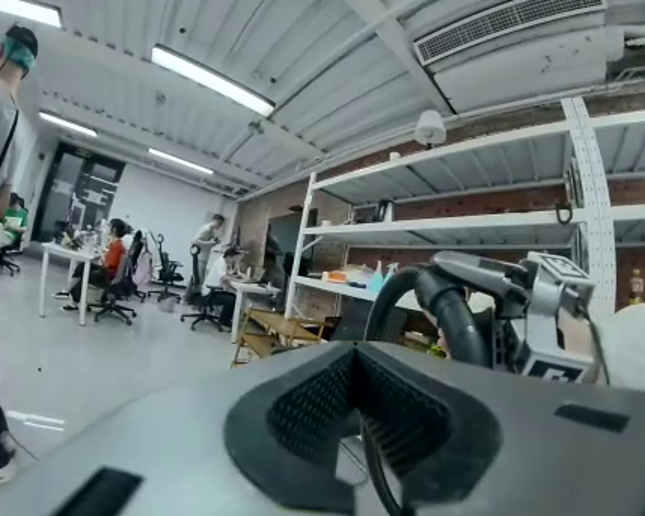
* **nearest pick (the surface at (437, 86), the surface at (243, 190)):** The surface at (437, 86).
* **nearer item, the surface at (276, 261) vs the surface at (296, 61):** The surface at (296, 61).
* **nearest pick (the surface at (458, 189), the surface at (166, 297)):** The surface at (458, 189).
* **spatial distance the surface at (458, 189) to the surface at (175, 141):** 4.8 m.
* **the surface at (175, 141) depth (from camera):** 3.7 m.
